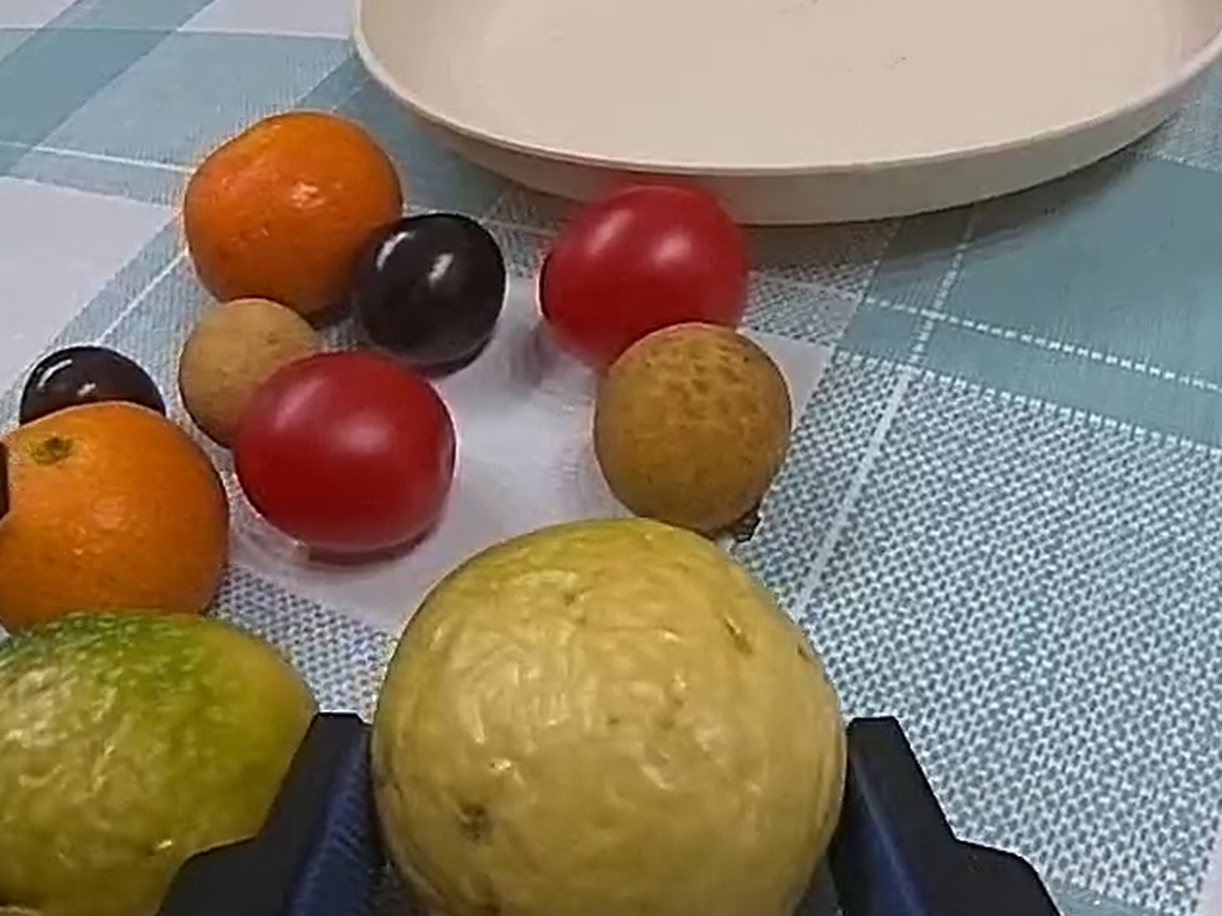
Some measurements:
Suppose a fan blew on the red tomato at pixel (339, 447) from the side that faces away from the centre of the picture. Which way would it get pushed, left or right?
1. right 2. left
1

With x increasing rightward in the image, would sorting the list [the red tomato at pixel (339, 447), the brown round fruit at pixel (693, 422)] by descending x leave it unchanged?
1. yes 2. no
2

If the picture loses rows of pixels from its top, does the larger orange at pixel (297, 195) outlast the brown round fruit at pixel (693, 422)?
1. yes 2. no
2

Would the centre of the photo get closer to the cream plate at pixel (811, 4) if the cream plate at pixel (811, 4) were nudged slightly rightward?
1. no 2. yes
1

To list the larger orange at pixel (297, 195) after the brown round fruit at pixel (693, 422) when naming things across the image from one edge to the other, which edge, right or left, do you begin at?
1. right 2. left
1

